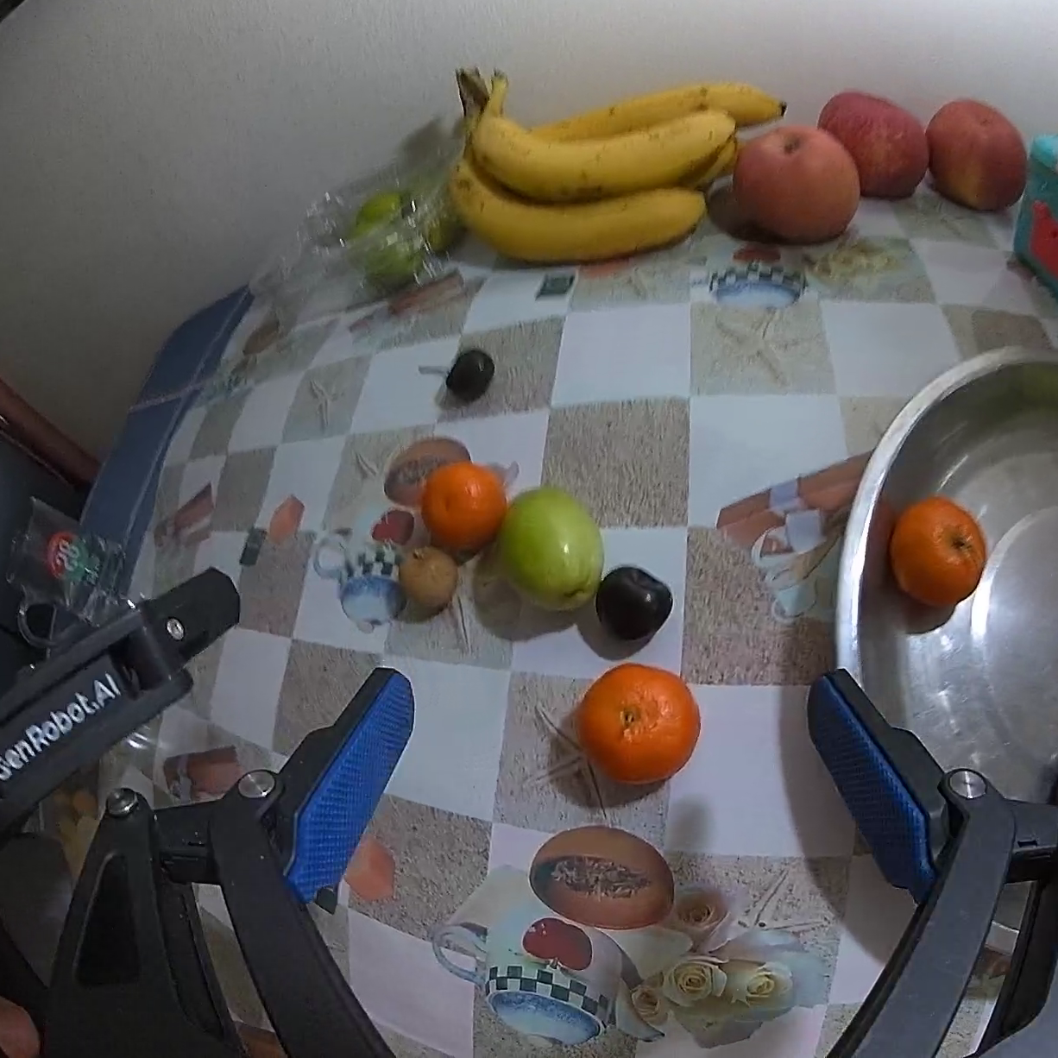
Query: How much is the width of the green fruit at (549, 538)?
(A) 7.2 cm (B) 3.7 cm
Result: (B) 3.7 cm
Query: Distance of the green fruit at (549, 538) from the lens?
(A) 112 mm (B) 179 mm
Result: (B) 179 mm
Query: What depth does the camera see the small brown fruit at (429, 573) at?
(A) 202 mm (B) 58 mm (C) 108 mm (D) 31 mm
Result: (A) 202 mm
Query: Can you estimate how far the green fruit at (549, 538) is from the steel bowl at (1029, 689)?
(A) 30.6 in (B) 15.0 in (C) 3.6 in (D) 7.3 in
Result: (D) 7.3 in
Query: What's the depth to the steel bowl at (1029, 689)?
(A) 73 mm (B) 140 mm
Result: (B) 140 mm
